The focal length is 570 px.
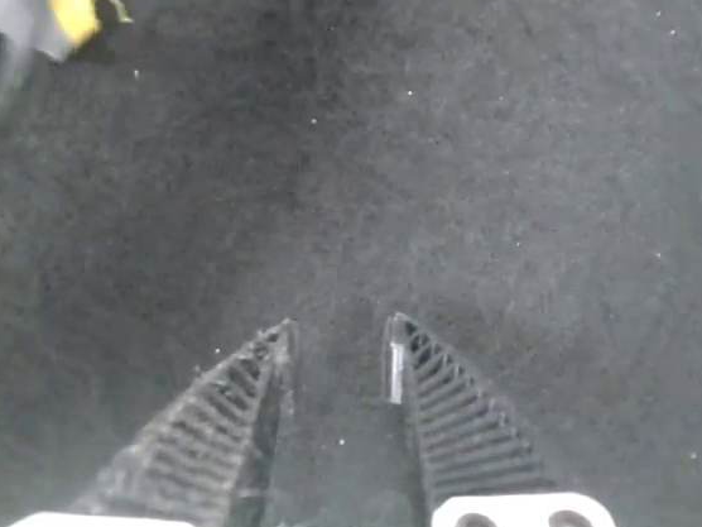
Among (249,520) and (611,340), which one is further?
(611,340)

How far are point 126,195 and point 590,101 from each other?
0.385ft

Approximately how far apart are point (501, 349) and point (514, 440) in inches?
2.06

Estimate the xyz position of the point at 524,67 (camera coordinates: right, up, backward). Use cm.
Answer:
(4.3, 4.9, -14.4)

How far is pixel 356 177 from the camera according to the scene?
143 mm

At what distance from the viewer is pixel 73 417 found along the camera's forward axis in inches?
5.53

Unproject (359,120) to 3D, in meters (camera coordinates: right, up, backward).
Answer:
(0.002, 0.035, -0.142)

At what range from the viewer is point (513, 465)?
0.089m

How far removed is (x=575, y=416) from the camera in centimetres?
14.5

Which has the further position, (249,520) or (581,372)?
(581,372)

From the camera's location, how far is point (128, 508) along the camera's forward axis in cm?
8.0

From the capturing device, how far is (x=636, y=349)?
0.145 metres

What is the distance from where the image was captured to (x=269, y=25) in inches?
5.55

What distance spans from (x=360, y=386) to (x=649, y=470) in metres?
0.076

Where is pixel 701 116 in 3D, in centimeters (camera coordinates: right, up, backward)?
(8.9, 3.7, -14.6)

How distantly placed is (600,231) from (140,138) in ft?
0.382

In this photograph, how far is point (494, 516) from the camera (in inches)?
3.04

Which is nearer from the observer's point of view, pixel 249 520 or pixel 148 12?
pixel 249 520

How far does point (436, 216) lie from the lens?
0.143m

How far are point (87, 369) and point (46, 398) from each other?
0.040 feet

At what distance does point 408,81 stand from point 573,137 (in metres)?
0.044
